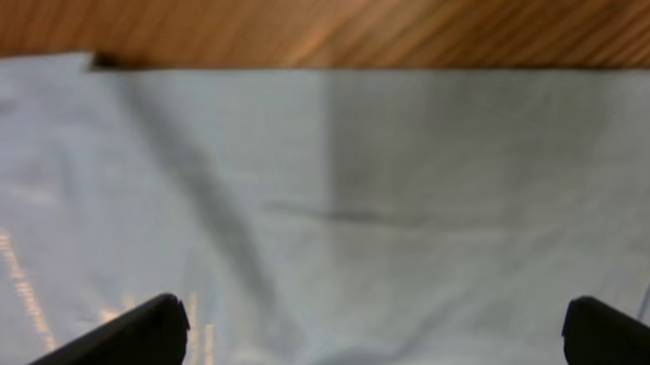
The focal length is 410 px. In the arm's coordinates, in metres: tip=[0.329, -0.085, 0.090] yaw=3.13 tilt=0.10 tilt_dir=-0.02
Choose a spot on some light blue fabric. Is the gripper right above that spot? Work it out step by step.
Light blue fabric: at (376, 214)
Spot straight below the gripper: (398, 153)
Error right in the image: about -0.010 m
Error up in the image: about -0.033 m
Image right, in the arm's axes = (cos(yaw), sin(yaw)) = (cos(3.13), sin(3.13)) = (-1.000, 0.012)
Image up, in the arm's axes = (-sin(yaw), cos(yaw)) = (-0.012, -1.000)
Move = error right * image right + error up * image up = -0.010 * (-1.000, 0.012) + (-0.033) * (-0.012, -1.000) = (0.010, 0.033) m
Goal = tip + move = (0.329, -0.085) + (0.010, 0.033) = (0.339, -0.052) m
Length of the move = sqrt(0.010^2 + 0.033^2) = 0.034 m
Lined up (within 0.02 m)? 0.034 >= 0.02, so no
